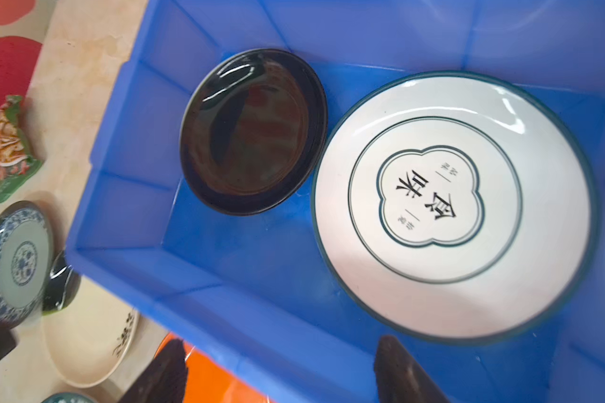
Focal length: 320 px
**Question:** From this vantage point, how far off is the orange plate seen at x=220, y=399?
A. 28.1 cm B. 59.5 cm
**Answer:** A

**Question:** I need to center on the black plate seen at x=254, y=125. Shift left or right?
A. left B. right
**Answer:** A

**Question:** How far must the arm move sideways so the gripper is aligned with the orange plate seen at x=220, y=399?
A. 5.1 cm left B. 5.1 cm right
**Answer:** A

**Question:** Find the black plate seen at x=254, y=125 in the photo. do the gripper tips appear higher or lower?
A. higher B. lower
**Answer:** B

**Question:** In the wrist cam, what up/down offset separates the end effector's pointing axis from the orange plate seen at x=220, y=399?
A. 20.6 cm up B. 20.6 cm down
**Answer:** B

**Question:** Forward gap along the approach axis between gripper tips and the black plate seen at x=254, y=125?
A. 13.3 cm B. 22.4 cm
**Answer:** B

